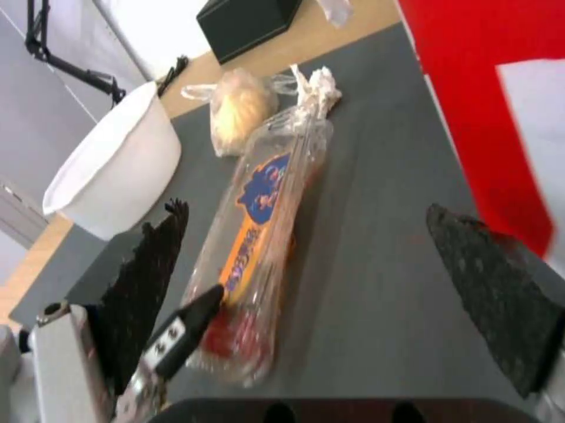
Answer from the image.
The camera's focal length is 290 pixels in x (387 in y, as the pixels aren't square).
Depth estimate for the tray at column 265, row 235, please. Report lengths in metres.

about 0.247 m

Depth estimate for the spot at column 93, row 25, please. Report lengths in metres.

about 0.867 m

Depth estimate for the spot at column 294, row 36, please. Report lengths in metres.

about 0.534 m

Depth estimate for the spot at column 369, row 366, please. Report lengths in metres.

about 0.188 m

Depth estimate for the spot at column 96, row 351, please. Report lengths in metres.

about 0.071 m

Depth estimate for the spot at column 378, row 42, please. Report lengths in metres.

about 0.377 m

